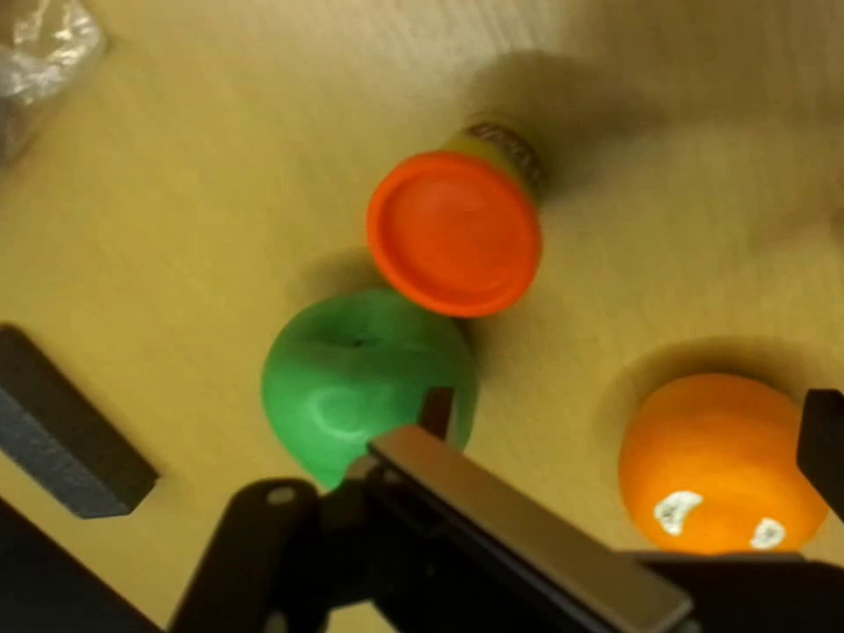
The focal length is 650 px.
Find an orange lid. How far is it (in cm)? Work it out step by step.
Position in the image: (454, 218)
Opposite edges: (377, 188), (531, 280)
Apparent size = √((531 - 377)² + (280 - 188)²) = 179 px
Actual size ≈ 5.1 cm
Distance = focal length × actual size / apparent size = 650 × 5.1 / 179 = 18.5 cm
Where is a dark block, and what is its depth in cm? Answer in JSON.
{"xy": [8, 389], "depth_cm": 34.0}
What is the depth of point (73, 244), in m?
0.301
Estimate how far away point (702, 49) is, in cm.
18.7
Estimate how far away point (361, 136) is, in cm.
23.1
